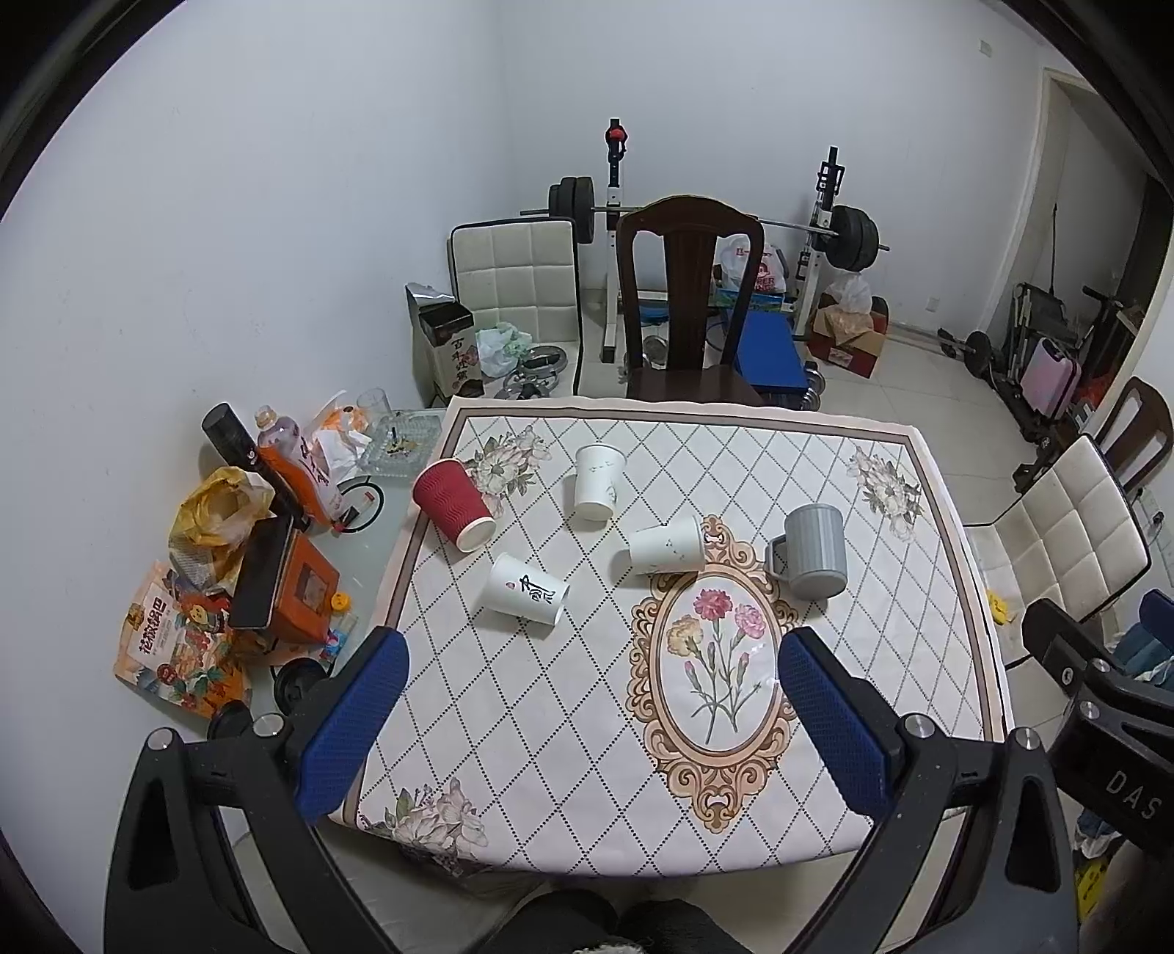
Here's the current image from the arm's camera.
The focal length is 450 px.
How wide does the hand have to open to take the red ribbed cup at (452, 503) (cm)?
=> 7.5 cm.
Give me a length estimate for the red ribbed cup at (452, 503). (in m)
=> 0.128 m.
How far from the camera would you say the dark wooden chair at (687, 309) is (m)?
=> 1.204 m.
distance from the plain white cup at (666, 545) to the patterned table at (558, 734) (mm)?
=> 253 mm.
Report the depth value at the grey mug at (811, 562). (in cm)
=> 49.0 cm.
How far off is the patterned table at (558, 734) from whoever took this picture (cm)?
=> 45.0 cm.
